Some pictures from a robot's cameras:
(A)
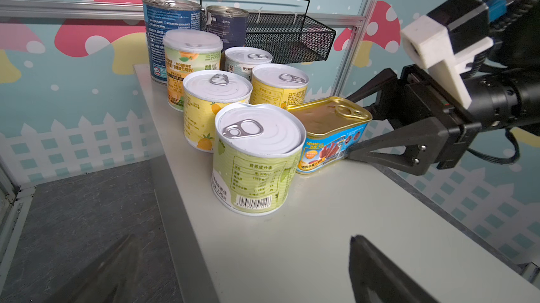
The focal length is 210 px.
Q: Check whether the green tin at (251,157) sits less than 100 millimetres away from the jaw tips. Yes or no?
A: Yes
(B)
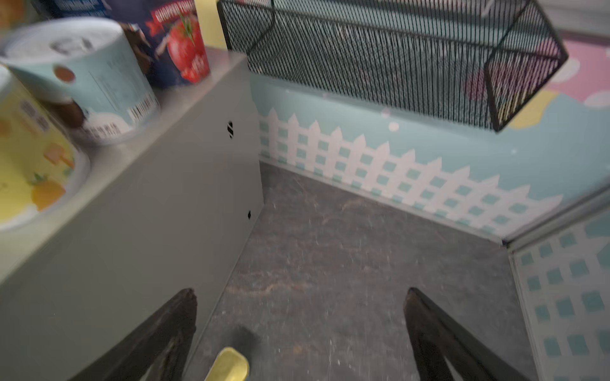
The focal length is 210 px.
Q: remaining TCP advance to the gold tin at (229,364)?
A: Around 117 millimetres forward.
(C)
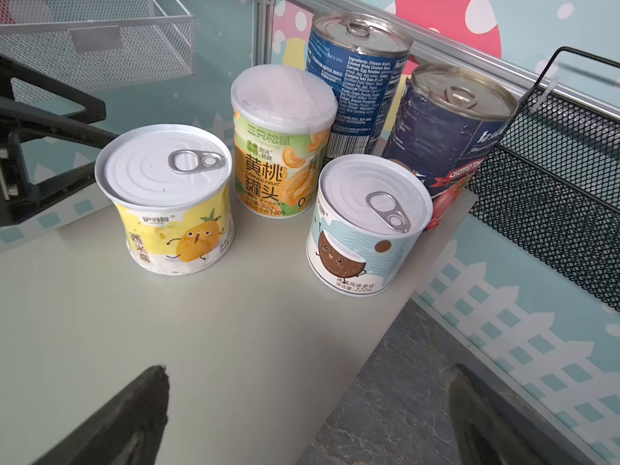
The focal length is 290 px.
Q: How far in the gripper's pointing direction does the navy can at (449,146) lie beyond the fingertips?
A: Approx. 133 millimetres.
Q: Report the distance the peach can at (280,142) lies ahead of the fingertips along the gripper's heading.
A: 129 millimetres or so.
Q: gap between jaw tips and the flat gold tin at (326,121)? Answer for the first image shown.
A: About 164 millimetres from the flat gold tin at (326,121).
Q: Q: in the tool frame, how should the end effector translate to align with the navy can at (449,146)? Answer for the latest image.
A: Needs 99 millimetres to the right and 43 millimetres up to point at the navy can at (449,146).
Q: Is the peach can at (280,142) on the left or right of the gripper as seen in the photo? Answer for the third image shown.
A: It's left for the peach can at (280,142).
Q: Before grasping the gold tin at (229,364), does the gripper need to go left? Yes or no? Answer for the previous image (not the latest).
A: Yes
